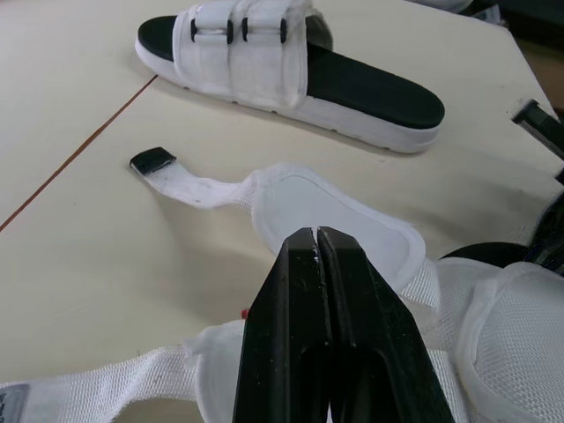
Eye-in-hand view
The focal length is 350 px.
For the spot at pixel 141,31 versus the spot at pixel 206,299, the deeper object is the spot at pixel 141,31.
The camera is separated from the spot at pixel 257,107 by 27.1 centimetres.
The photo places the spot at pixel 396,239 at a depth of 13.7 centimetres.
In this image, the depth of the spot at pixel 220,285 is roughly 17.1 centimetres.
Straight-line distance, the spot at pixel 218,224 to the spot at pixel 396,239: 9.9 centimetres.
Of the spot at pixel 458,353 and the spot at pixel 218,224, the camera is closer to the spot at pixel 458,353.
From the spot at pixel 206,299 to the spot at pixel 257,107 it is 16.3 centimetres.
